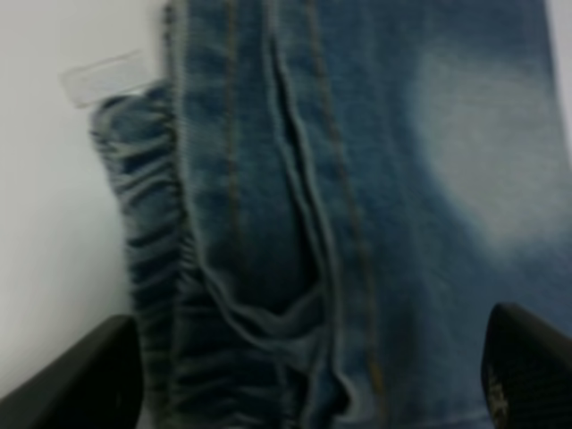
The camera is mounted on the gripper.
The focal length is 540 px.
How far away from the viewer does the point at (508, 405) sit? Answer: 10.1cm
